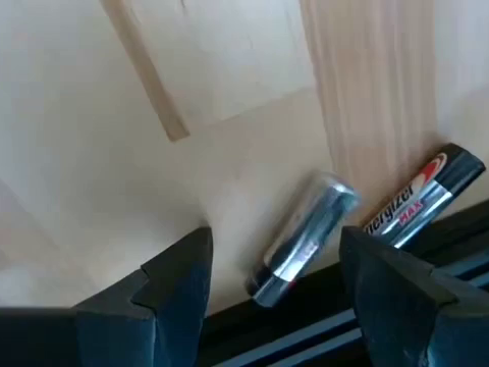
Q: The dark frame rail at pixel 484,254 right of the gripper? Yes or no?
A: yes
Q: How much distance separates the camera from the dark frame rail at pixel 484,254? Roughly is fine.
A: roughly 11cm
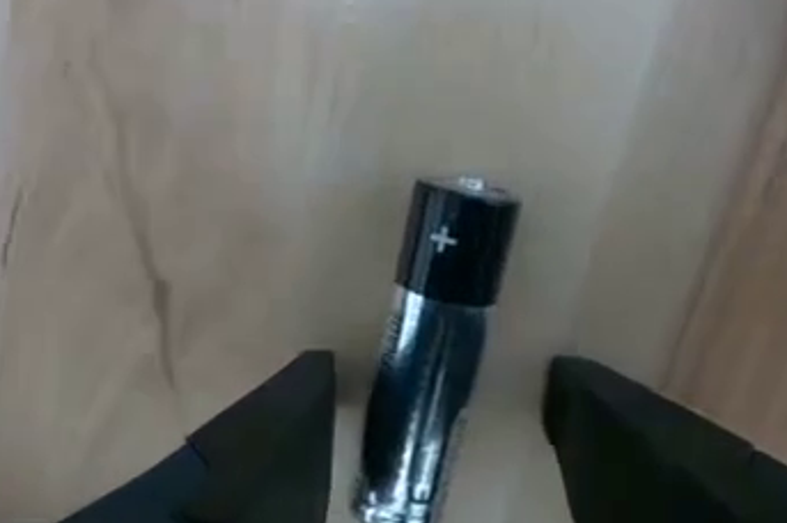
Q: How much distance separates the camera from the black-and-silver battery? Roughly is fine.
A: roughly 10cm
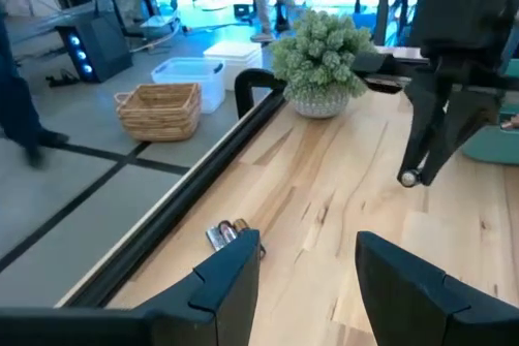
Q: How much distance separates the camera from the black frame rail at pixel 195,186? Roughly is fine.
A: roughly 39cm
